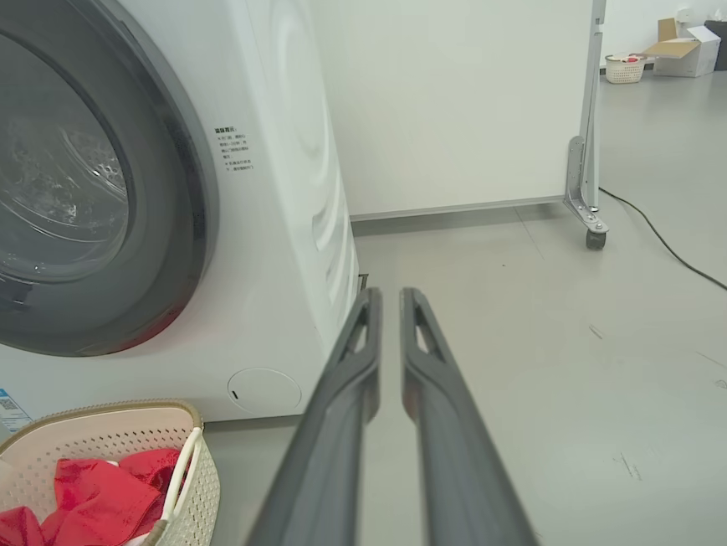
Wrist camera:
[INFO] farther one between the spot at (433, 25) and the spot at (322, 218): the spot at (433, 25)
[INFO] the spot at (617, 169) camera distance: 134.4 cm
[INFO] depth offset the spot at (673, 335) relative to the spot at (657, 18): -185.5 cm
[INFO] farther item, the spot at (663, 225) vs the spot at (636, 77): the spot at (636, 77)
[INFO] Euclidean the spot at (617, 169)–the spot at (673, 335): 85.5 cm
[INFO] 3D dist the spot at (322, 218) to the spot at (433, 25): 56.4 cm
